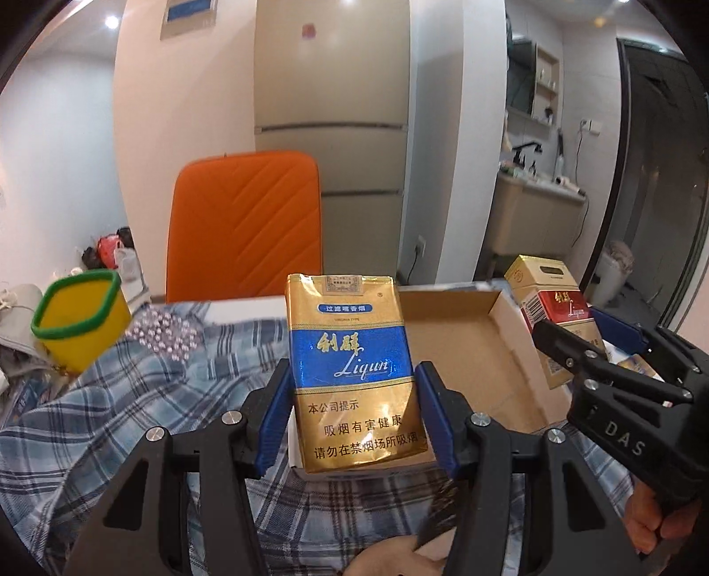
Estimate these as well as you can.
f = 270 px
I'd like the distance from the camera to point <553, 371>. Use a full sentence. -> From the viewpoint of this photo, point <553, 371> is 126 millimeters away.
Length of the straight line joining point <263, 383> and point <562, 398>? Use a full sentence. -> The 3D distance between point <263, 383> and point <562, 398> comes to 285 millimeters.
Checking: how far is point <263, 383> from my camera right now? Use a full sentence. -> The distance from the camera to point <263, 383> is 240 millimeters.
Estimate depth: point <417, 263>. Use a full sentence. -> Measured from the camera, point <417, 263> is 1486 millimeters away.
Say which is more distant from the camera: point <496, 131> or point <500, 285>. Use a full sentence. -> Of point <496, 131> and point <500, 285>, the more remote from the camera is point <496, 131>.
Range to point <536, 174>? Use a full sentence. -> The camera's distance to point <536, 174> comes out to 1441 millimeters.
